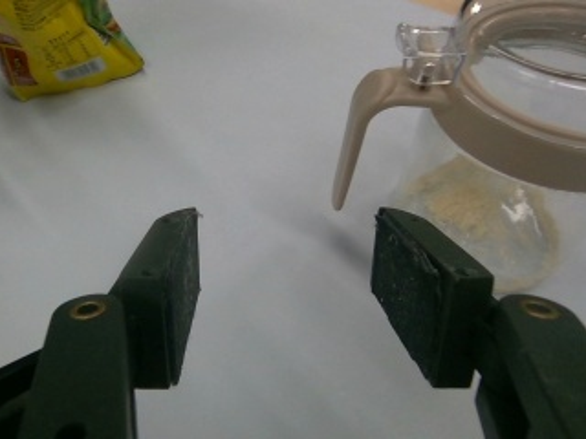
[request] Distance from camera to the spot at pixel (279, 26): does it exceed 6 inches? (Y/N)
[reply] Y
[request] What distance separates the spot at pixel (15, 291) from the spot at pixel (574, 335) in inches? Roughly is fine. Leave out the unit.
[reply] 9
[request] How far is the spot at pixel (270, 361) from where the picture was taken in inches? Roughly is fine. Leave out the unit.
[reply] 7
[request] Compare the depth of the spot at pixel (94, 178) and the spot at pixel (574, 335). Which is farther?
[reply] spot at pixel (94, 178)
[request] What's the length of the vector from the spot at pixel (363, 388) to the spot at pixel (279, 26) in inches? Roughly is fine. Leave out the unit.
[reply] 11
